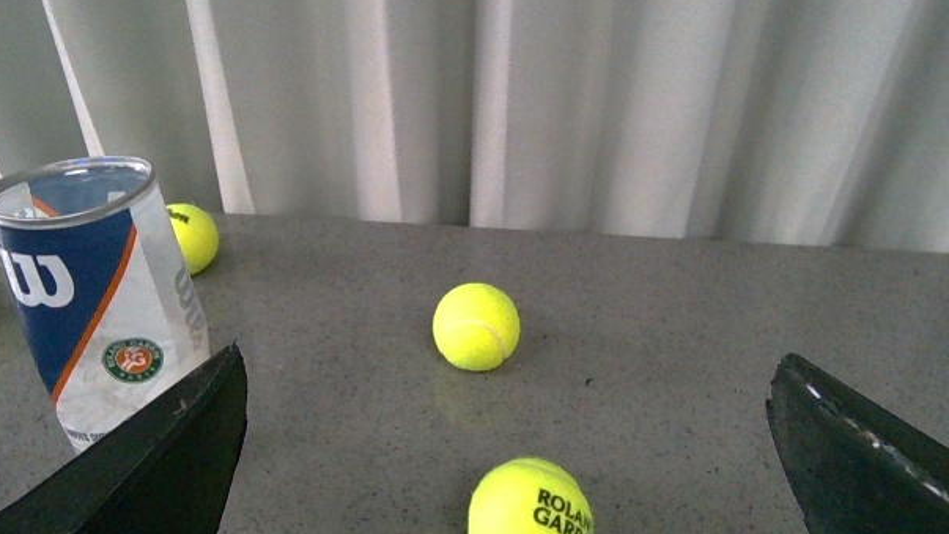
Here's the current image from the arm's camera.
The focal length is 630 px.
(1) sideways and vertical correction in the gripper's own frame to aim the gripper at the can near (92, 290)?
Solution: left by 17.7cm, then down by 10.5cm
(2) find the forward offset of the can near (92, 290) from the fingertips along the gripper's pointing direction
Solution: 16.5cm
